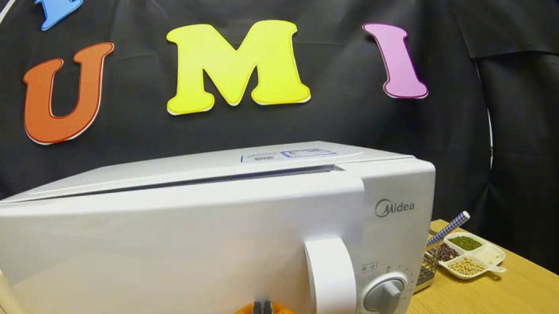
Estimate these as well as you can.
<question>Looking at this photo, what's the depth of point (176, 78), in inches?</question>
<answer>The camera is 21.8 in from point (176, 78).</answer>
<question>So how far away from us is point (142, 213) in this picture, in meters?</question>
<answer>About 0.110 m.</answer>
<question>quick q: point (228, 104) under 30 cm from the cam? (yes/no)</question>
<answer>No.</answer>
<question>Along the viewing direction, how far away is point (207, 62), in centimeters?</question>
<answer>That's 57.4 cm.</answer>
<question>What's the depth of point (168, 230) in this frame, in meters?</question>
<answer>That's 0.112 m.</answer>
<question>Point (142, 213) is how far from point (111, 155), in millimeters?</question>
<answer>roughly 515 mm</answer>
